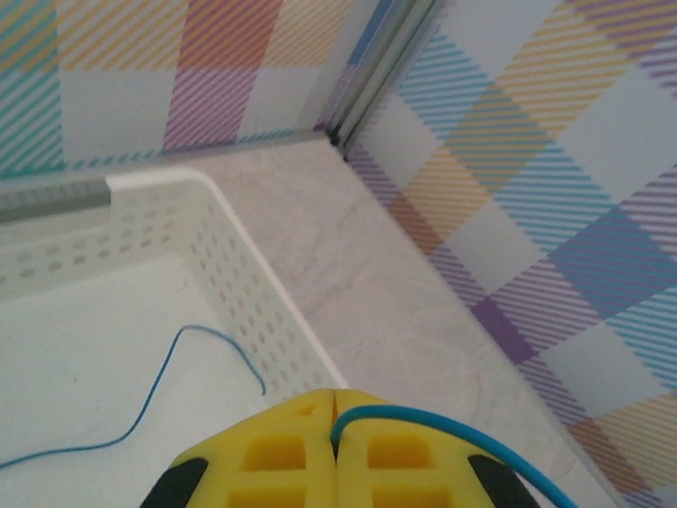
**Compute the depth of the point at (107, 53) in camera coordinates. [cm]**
29.6

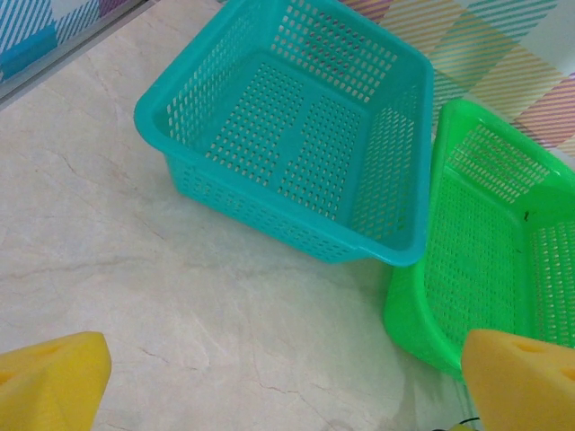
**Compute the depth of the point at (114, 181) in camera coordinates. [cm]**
34.1

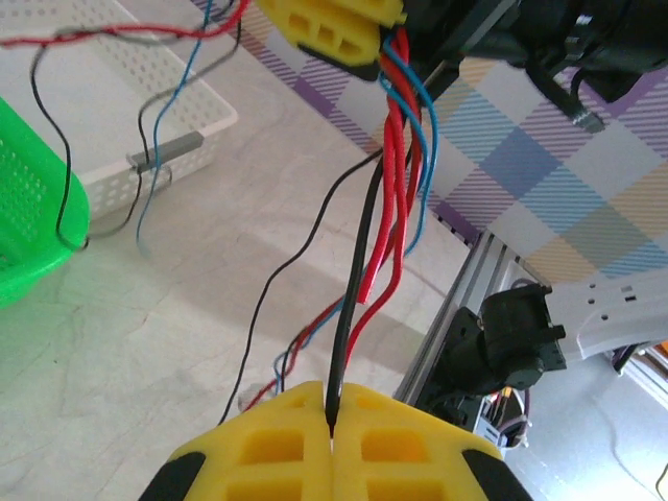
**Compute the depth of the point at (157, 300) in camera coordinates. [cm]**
38.3

